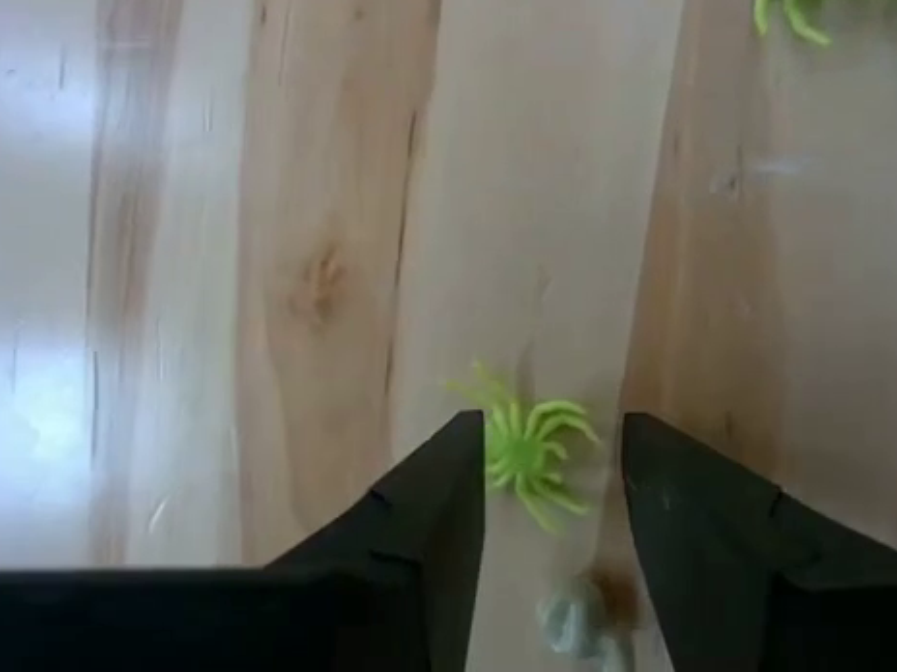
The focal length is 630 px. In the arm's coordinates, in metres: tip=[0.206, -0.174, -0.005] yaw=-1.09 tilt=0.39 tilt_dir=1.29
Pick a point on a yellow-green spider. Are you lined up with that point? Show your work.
Yellow-green spider: at (538, 456)
Going straight down, the gripper lands at: (561, 432)
Offset right in the image ≈ -0.005 m
Offset up in the image ≈ -0.005 m
Image right, in the arm's axes = (cos(yaw), sin(yaw)) = (cos(-1.09), sin(-1.09)) = (0.462, -0.887)
Image up, in the arm's axes = (-sin(yaw), cos(yaw)) = (0.887, 0.462)
Move = offset right × image right + offset up × image up = -0.005 × (0.462, -0.887) + (-0.005) × (0.887, 0.462) = (-0.007, 0.002) m
Goal = tip + move = (0.206, -0.174) + (-0.007, 0.002) = (0.199, -0.172) m
Distance to move = √((-0.007)² + 0.002²) = 0.007 m
Lined up (within 0.02 m)? 0.007 < 0.02, so yes
